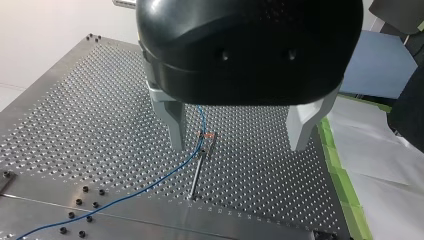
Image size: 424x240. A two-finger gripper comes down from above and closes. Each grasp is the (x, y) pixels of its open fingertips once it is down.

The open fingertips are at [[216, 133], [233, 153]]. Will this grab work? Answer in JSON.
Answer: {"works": false, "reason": "misses"}

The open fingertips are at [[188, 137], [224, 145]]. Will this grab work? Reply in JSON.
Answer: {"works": true}

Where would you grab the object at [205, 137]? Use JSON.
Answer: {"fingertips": [[191, 145], [218, 151]]}

